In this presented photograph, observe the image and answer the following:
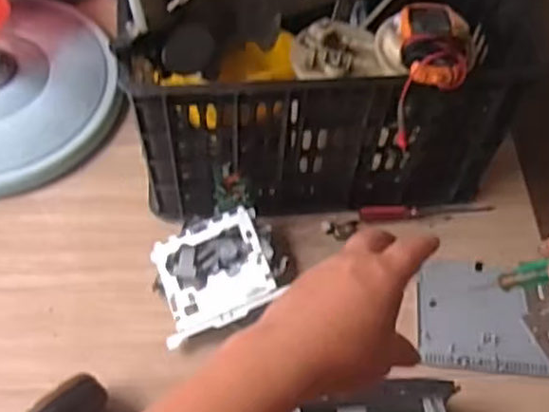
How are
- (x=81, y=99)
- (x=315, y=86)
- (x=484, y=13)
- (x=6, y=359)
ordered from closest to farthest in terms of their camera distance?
1. (x=315, y=86)
2. (x=6, y=359)
3. (x=484, y=13)
4. (x=81, y=99)

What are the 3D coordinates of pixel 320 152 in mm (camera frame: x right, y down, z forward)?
(61, -70, 920)

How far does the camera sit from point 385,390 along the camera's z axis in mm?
765

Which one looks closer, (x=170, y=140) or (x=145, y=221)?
(x=170, y=140)

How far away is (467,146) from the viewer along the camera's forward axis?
91.7cm

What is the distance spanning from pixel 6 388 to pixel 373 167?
56.2 cm

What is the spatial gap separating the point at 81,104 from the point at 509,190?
2.230ft

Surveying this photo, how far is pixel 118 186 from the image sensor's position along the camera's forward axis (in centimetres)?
104.2

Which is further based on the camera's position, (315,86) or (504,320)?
(504,320)

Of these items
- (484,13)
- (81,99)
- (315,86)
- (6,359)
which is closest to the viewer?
(315,86)

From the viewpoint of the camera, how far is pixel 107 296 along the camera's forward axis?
958 mm

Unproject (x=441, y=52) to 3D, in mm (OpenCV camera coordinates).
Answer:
(180, -166, 759)

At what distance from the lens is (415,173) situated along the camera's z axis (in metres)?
0.97

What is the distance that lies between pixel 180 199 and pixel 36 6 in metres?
0.47

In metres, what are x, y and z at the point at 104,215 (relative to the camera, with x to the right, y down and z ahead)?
(-0.252, 0.014, 1.025)

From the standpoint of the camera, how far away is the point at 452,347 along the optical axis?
924 millimetres

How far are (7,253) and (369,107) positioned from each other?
54.4cm

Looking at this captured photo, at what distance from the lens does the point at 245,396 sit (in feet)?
1.13

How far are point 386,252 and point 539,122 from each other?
83.1cm

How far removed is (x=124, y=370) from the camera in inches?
34.48

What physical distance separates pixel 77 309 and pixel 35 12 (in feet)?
1.77

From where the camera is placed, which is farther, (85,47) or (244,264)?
(85,47)

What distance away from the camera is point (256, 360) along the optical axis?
357mm
